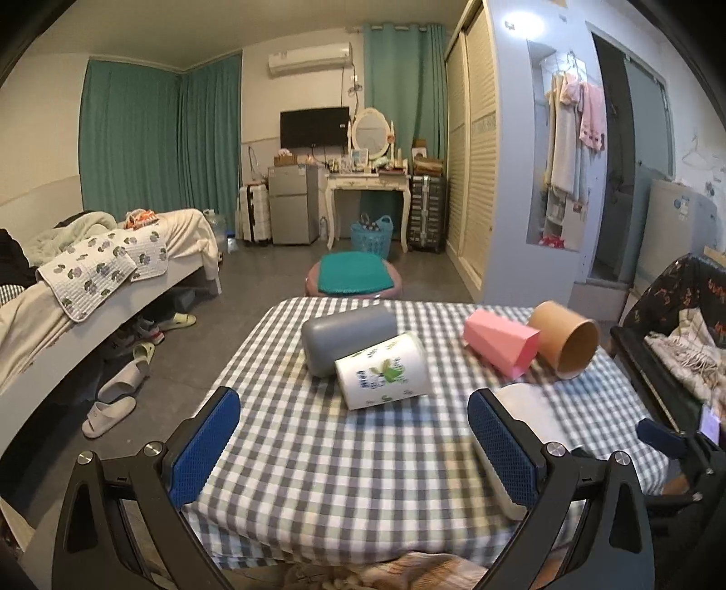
longest extent of the printed white cup located at (x=389, y=371): 8 cm
front-most of the light grey cup located at (x=334, y=336), the printed white cup located at (x=389, y=371): the printed white cup
the printed white cup located at (x=389, y=371) width across: 6 cm
